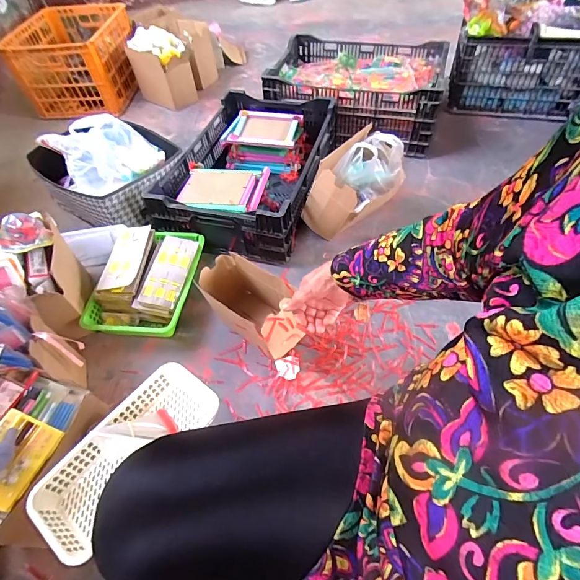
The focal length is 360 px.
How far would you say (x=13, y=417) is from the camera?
1.793 feet

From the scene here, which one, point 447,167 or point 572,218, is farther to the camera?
point 447,167

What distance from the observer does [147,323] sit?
93.4 cm

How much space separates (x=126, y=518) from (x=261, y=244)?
0.768 metres

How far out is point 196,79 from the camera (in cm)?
177.9

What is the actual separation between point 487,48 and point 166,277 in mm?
1386

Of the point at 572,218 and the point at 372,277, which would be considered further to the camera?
the point at 372,277

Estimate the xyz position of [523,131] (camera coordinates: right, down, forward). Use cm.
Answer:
(89.0, -60.6, 139.2)

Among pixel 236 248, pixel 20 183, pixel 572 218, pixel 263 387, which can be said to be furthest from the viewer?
pixel 20 183

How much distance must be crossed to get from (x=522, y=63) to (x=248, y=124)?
1014mm

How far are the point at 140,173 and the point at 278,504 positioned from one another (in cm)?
100.4

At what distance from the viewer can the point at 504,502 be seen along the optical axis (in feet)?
0.535

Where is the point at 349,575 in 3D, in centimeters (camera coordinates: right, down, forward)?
(5.1, 24.2, 31.0)

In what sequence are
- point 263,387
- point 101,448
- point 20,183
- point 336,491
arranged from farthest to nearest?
point 20,183, point 263,387, point 101,448, point 336,491

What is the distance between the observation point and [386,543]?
9.70 inches

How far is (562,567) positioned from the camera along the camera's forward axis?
0.143 meters

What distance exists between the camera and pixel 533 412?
0.531 ft

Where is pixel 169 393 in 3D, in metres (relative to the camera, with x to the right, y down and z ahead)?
(-0.209, 0.179, 0.632)

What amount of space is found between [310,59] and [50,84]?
117.6 centimetres

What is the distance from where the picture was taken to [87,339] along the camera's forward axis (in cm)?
91.4

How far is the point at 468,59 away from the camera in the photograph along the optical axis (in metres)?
1.371

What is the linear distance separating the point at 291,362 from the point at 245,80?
1.658 metres

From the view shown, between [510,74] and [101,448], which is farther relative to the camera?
[510,74]
